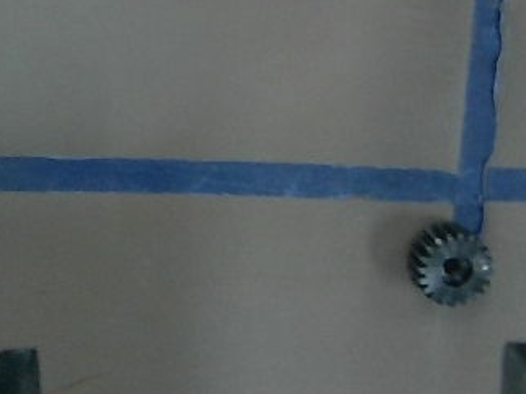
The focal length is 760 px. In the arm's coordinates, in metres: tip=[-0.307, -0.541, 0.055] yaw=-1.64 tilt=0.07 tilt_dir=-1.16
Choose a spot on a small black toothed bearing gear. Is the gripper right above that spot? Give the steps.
Small black toothed bearing gear: at (451, 262)
Going straight down, the gripper lands at: (239, 272)
Gap right in the picture ≈ 0.061 m
Gap up in the picture ≈ 0.001 m
Picture right, in the arm's axes = (cos(yaw), sin(yaw)) = (cos(-1.64), sin(-1.64)) = (-0.069, -0.998)
Picture up, in the arm's axes = (-sin(yaw), cos(yaw)) = (0.998, -0.069)
Move = gap right × picture right + gap up × picture up = 0.061 × (-0.069, -0.998) + 0.001 × (0.998, -0.069) = (-0.003, -0.061) m
Target = tip + move = (-0.307, -0.541) + (-0.003, -0.061) = (-0.310, -0.602) m
Distance to move = √((-0.003)² + (-0.061)²) = 0.061 m
Lined up (within 0.02 m)? 0.061 ≥ 0.02, so no
